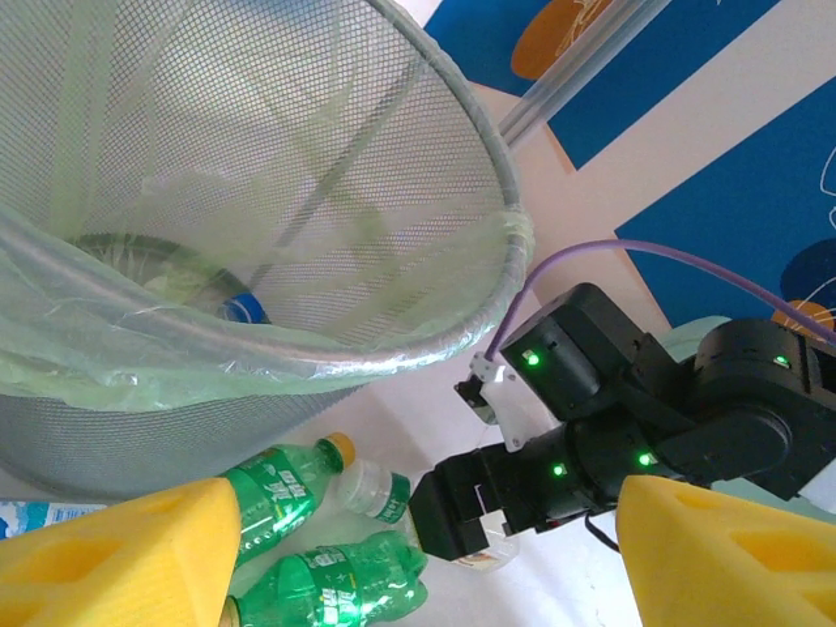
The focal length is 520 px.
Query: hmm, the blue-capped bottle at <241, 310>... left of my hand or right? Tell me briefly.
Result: From what I can see, left.
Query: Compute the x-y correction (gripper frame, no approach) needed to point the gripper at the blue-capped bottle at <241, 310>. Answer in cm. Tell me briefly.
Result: Move the gripper 16.0 centimetres left and 12.1 centimetres down.
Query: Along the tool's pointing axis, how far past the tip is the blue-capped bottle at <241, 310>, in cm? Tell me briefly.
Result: I'd say 33.7 centimetres.
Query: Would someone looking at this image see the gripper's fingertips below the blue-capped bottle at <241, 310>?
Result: Yes.
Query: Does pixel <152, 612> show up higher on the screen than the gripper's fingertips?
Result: No.
